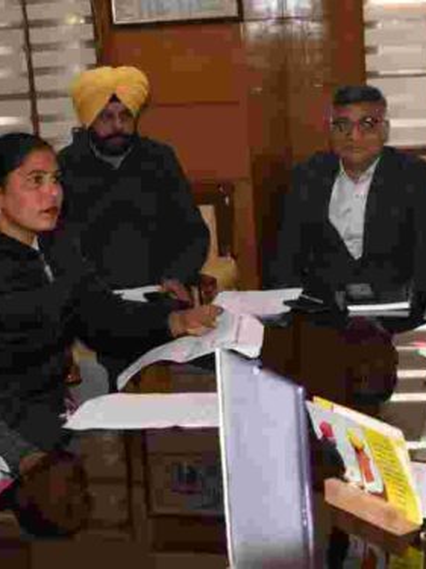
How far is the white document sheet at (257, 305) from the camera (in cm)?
303.7
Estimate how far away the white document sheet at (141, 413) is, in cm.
209.8
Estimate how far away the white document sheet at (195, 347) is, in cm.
258.4
